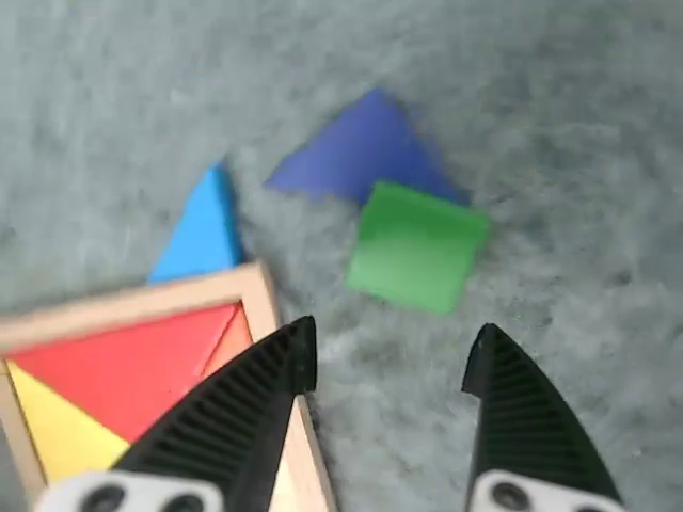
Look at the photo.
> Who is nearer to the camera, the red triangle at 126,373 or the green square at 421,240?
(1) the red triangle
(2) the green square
(2)
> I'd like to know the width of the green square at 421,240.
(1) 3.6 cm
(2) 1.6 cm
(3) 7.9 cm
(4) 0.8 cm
(1)
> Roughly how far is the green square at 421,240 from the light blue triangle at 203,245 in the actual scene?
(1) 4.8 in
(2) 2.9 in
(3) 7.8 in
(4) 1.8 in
(2)
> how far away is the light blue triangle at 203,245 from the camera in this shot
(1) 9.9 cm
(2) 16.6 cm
(2)
